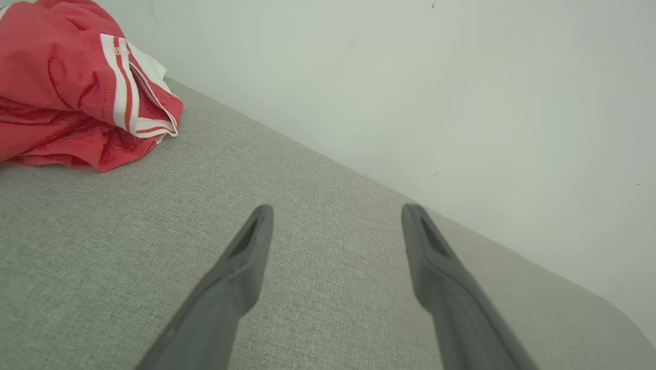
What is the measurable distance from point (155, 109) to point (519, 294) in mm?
472

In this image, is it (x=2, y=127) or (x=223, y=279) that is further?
(x=2, y=127)

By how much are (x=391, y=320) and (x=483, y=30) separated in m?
0.516

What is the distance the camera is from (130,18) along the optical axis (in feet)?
1.894

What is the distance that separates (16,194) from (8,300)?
3.04 inches

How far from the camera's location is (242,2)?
1.814ft

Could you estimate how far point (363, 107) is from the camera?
616 millimetres

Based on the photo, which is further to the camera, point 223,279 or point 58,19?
point 58,19

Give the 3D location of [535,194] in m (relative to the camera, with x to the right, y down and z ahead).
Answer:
(0.443, 0.019, 0.666)

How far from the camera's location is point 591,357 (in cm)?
35.9

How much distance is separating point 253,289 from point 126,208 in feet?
0.628

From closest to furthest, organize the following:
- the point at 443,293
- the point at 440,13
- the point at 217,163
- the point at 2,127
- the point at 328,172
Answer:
the point at 443,293
the point at 2,127
the point at 217,163
the point at 328,172
the point at 440,13

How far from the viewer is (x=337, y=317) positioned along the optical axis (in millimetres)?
233

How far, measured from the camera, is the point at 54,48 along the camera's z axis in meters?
0.206

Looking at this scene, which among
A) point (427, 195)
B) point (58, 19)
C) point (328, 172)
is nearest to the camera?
point (58, 19)

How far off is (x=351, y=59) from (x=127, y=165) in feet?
1.417

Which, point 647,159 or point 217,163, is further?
point 647,159

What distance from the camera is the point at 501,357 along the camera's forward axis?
58 mm

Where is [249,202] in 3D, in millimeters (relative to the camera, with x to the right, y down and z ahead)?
(-70, 16, 289)

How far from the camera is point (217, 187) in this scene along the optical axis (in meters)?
0.286

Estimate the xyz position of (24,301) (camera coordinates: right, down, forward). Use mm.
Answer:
(-158, 60, 158)

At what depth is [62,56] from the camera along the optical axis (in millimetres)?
208

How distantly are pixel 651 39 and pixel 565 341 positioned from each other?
1.784ft
